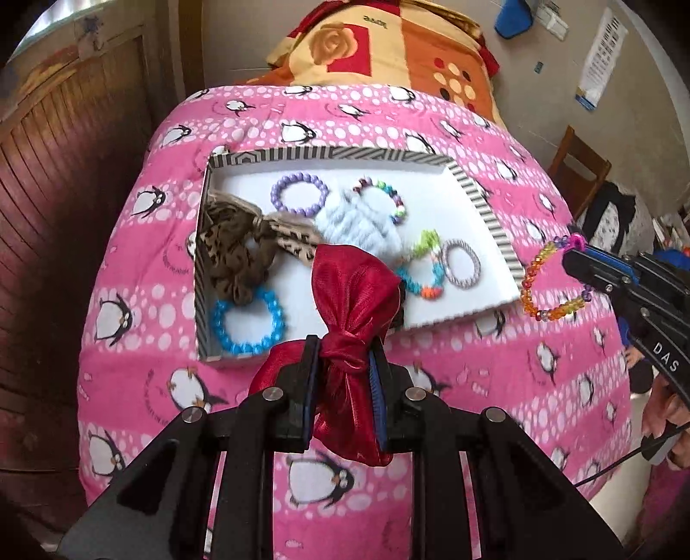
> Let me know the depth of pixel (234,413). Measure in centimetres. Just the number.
7.4
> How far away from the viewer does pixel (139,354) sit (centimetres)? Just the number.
17.6
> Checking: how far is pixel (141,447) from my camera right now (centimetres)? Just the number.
14.0
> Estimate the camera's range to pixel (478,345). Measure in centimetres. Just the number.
24.3
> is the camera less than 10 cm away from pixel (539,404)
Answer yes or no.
No
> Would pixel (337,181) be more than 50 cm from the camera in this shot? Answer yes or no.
No
